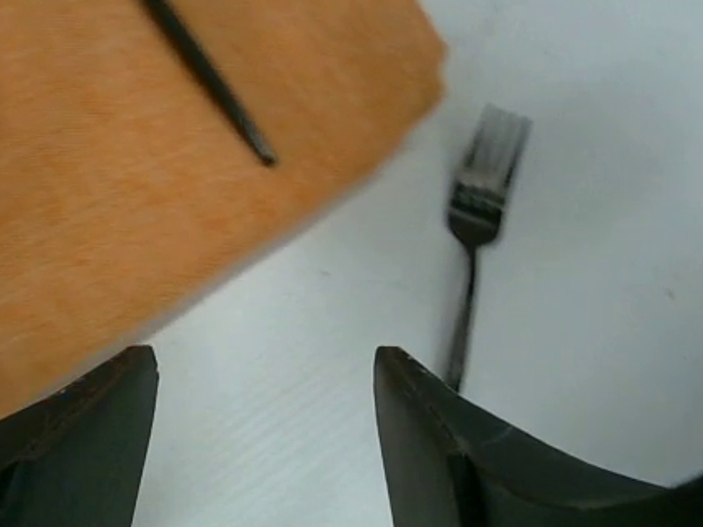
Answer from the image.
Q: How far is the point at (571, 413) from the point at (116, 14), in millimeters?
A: Straight line: 246 mm.
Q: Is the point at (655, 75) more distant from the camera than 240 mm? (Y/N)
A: Y.
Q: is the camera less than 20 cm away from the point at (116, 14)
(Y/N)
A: N.
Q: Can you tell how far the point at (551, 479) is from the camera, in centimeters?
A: Approximately 7.4 cm.
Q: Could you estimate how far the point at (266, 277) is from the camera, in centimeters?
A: 25.6 cm, roughly.
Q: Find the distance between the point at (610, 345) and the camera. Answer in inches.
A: About 11.4 in from the camera.
